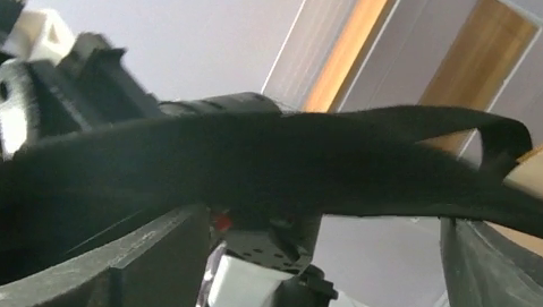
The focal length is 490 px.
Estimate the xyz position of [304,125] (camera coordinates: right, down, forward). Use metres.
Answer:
(0.009, -0.008, 0.130)

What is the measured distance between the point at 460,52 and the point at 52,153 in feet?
2.13

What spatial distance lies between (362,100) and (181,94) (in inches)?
11.32

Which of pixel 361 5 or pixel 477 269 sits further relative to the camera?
pixel 361 5

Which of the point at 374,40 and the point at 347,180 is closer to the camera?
the point at 347,180

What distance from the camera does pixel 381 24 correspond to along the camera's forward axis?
1.714 ft

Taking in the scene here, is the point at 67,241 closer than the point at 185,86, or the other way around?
the point at 67,241

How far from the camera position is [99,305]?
0.08 m

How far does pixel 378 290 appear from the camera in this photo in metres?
0.95

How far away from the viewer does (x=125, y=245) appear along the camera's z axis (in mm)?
109

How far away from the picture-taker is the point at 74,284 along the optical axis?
86mm

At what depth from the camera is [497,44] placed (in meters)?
0.58

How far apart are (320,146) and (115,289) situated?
0.06 meters

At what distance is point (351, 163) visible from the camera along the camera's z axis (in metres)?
0.13

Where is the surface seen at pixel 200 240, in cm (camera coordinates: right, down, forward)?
(-1.8, 2.3, 13.6)

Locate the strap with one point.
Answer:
[306,155]

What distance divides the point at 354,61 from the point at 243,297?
275 millimetres

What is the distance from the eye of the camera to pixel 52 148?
133 mm
